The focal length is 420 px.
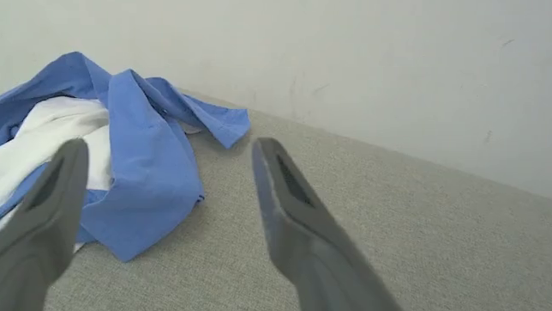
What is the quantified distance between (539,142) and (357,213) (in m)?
0.376

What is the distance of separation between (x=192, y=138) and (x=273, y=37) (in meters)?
0.272

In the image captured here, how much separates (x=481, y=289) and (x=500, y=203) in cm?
15.3

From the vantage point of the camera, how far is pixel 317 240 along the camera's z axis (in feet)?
0.260

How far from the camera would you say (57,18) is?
70.3 cm

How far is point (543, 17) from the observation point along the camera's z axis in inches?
21.37

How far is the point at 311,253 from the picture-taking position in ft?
0.258

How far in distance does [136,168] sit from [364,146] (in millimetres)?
299

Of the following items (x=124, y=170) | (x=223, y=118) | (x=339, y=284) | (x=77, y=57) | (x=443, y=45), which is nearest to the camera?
(x=339, y=284)

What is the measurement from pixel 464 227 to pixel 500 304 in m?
0.082

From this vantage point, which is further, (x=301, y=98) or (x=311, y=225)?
(x=301, y=98)

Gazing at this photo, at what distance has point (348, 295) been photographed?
0.231 feet

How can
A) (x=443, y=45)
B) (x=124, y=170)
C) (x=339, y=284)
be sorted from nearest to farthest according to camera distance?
(x=339, y=284) < (x=124, y=170) < (x=443, y=45)

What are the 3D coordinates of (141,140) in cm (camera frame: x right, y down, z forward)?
(-9.8, -0.9, 29.9)

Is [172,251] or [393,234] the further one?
[393,234]

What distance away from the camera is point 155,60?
2.298 ft

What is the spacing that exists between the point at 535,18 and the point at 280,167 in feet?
1.862

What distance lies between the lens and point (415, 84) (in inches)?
24.48

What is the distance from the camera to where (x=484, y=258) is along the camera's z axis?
0.369m

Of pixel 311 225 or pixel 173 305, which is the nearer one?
pixel 311 225

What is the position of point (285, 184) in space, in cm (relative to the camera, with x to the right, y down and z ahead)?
(0.1, 0.6, 9.1)

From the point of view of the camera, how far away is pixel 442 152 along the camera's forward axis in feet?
2.181

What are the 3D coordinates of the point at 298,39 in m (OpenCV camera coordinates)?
(0.033, -0.169, 0.624)
